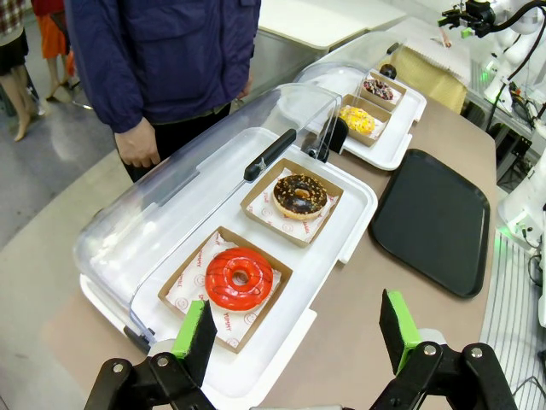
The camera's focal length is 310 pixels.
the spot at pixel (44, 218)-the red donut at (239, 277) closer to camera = the red donut at (239, 277)
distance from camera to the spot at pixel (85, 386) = 0.312 m
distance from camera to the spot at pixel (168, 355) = 0.093 m
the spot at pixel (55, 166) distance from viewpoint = 1.655 m
